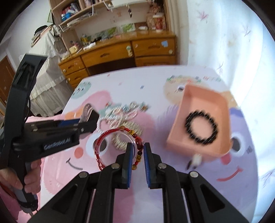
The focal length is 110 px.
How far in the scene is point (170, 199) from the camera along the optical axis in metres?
0.045

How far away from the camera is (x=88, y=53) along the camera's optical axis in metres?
0.734

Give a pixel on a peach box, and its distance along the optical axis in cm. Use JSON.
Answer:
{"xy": [203, 103], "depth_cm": 25.8}

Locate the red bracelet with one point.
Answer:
(120, 140)

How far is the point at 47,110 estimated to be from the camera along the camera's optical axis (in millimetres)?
1225

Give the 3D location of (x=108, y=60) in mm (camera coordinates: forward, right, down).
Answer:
(806, -265, -511)

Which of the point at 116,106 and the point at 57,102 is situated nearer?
the point at 116,106

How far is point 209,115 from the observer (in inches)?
8.72

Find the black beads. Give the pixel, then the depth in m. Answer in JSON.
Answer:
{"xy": [201, 127], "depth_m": 0.220}

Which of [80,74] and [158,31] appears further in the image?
[80,74]

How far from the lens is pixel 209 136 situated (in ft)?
0.662

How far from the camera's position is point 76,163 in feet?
0.739

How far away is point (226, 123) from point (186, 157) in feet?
0.414

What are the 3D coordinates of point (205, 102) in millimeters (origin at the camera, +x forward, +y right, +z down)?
(258, 196, -44)

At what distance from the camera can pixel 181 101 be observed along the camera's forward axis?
222 millimetres

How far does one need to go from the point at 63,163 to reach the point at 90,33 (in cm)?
149.7

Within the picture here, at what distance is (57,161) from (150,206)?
28.8 cm

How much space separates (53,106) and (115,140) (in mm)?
1601

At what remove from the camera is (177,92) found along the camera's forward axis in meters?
0.303

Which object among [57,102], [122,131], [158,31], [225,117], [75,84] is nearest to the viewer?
[122,131]
